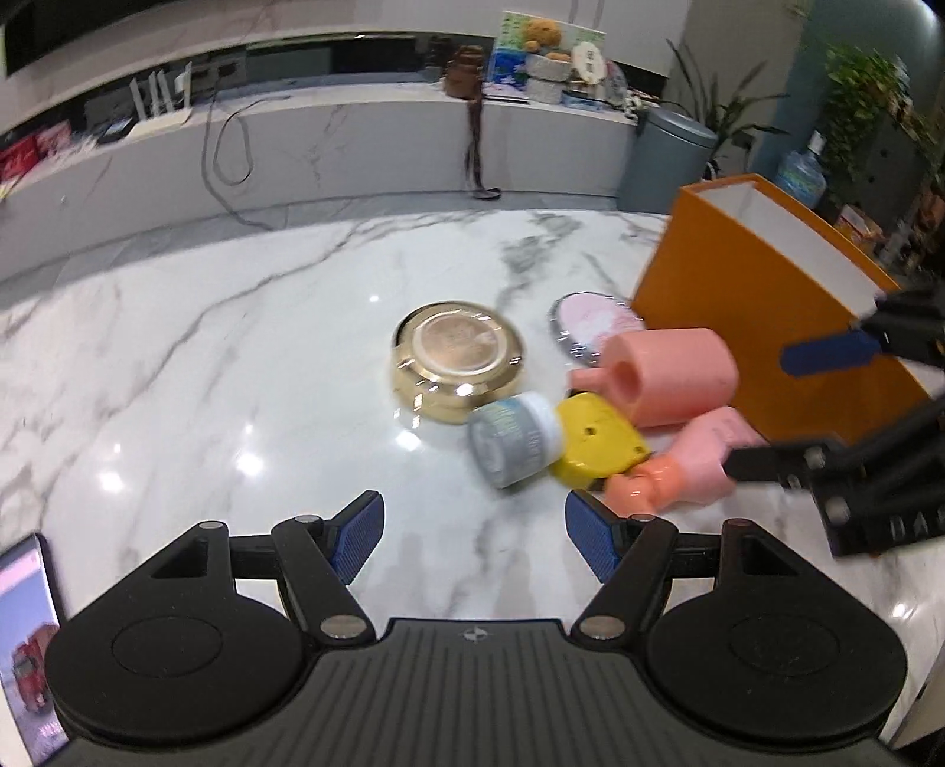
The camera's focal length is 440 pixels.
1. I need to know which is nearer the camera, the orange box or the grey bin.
orange box
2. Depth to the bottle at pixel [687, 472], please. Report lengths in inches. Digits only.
7.8
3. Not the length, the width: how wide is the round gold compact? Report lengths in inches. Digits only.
2.8
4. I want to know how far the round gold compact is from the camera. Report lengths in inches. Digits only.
9.2
